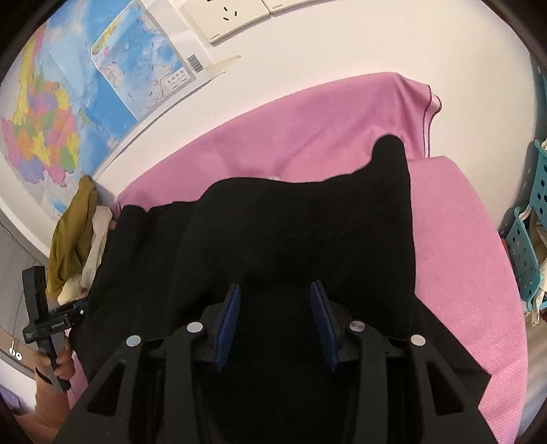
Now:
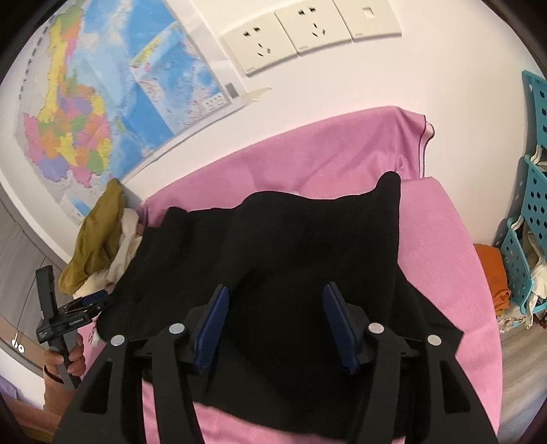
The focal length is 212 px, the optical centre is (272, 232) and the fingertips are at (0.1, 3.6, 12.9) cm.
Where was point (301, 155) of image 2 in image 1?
[282, 133]
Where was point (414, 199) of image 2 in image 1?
[423, 182]
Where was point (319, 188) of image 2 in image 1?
[304, 170]
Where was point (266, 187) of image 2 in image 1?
[240, 173]
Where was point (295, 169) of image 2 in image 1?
[275, 149]
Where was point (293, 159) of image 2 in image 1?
[272, 138]
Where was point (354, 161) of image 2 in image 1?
[346, 137]
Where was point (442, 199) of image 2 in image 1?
[459, 185]
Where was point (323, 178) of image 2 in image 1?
[308, 159]
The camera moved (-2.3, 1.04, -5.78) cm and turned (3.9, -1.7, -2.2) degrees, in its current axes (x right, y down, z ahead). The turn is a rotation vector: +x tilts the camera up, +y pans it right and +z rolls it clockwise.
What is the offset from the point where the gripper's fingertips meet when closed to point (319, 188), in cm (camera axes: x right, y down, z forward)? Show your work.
In image 1: (304, 170)
Lens distortion: small
Without the rotation = (304, 170) rotated by (-3.9, 1.7, 2.2) degrees = (312, 186)
Parallax in x = 312 - 319 = -7 px, too small to triangulate
Depth ~ 33.9 cm
Right of the camera ~ 7.8 cm
Down from the camera ~ -7.3 cm
Offset = (right, down, depth) - fingertips = (7.8, -7.3, 33.9) - (0.1, 3.6, 12.9) = (7.7, -10.9, 21.0) cm
Is that point where the fingertips would close? no
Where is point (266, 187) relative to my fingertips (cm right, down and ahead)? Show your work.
In image 1: (240, 173)
Lens distortion: too large to triangulate
Depth ~ 36.6 cm
Right of the camera = (x - centre x) * depth / focal length = (266 - 272) * 36.6 / 212 = -1.0 cm
Down from the camera = (y - centre y) * depth / focal length = (187 - 232) * 36.6 / 212 = -7.8 cm
Offset = (right, down, depth) - fingertips = (-1.0, -7.8, 36.6) - (0.1, 3.6, 12.9) = (-1.1, -11.4, 23.7) cm
Is that point where the fingertips would close? no
